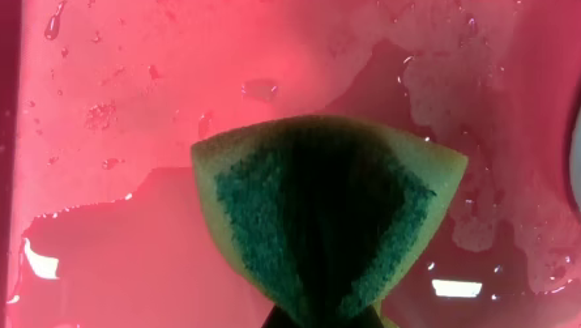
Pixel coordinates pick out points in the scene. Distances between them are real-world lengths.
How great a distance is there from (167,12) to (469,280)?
0.639 feet

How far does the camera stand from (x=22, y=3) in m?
0.132

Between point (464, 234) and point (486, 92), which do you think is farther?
point (464, 234)

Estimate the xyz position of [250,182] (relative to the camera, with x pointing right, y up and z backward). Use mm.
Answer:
(-8, -4, -86)

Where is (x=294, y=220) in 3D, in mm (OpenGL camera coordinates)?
(1, -11, -81)

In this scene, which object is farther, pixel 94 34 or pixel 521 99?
pixel 521 99

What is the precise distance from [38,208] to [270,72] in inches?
3.73

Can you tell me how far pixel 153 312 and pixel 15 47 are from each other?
0.368 ft

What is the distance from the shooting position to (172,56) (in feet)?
0.482

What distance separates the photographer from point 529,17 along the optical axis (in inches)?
6.78

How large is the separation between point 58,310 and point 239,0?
5.38 inches

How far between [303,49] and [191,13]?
0.133ft

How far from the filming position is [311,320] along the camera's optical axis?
72mm

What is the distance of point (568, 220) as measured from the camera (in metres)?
0.224

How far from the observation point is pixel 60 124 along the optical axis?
0.147 m

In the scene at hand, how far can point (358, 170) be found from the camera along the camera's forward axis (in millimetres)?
84

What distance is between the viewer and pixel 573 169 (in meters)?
0.198

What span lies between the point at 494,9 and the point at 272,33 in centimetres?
9.4

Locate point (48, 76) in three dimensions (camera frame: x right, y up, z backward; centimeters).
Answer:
(-7.7, 2.8, -14.1)

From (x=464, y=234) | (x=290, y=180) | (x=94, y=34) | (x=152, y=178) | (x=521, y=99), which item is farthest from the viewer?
(x=464, y=234)

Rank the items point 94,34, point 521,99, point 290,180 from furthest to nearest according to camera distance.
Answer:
1. point 521,99
2. point 94,34
3. point 290,180

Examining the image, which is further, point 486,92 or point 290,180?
point 486,92

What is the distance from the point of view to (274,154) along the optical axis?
8.7 cm
